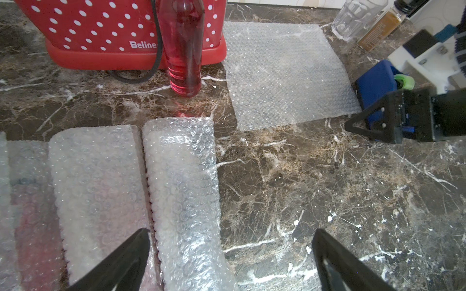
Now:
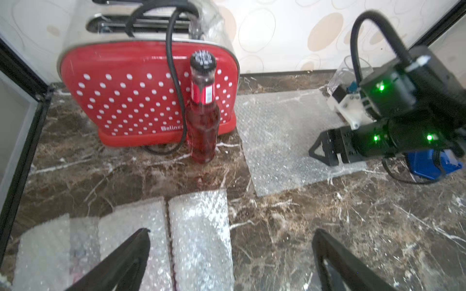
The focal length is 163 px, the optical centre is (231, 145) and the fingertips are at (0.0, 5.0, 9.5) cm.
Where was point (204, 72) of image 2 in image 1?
out of view
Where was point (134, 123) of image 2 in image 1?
[93, 33]
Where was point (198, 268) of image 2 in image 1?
[178, 197]
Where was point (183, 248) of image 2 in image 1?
[160, 176]
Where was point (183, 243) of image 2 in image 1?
[160, 171]
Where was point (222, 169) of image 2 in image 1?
[209, 105]
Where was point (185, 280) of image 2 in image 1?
[162, 209]
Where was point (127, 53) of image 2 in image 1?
out of view
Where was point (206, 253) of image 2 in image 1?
[188, 181]
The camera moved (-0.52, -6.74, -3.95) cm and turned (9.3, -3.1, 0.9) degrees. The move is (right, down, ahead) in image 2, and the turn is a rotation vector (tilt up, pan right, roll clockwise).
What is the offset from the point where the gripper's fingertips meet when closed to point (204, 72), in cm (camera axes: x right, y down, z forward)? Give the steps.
Same point in image 1: out of view, so can't triangulate
Estimated depth ≈ 17.0 cm
Right of the camera ≈ -2.8 cm
Down from the camera ≈ -7.1 cm
Offset = (right, down, depth) - fingertips = (-2.8, -7.1, 17.0) - (0.0, 5.0, 9.5) = (-2.8, -12.1, 7.5) cm
Would closing now pinch that exact spot? no
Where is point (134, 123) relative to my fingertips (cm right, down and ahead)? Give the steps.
Same point in image 1: (93, 33)
Lens distortion: small
With the camera's turn undone = (93, 33) rotated by (-9.3, 3.1, -0.9) degrees = (117, 74)
Shift in y = 74 - 123 = -49 px
Pixels from centre = 74 - 145 = -71 px
Depth = (focal length * move down - pixels from centre * move ahead) / shift = (163 * (-6.74) - (-71) * (-3.95)) / (-49) = (-1098.62 - 280.45) / (-49) = -1379.07 / (-49) = 28.1 cm
Right of the camera ≈ -16.6 cm
Down from the camera ≈ -3.6 cm
Offset = (right, down, depth) - fingertips = (-16.6, -3.6, 28.1) - (0.0, 5.0, 9.5) = (-16.6, -8.6, 18.6) cm
Would closing now pinch that exact spot? no
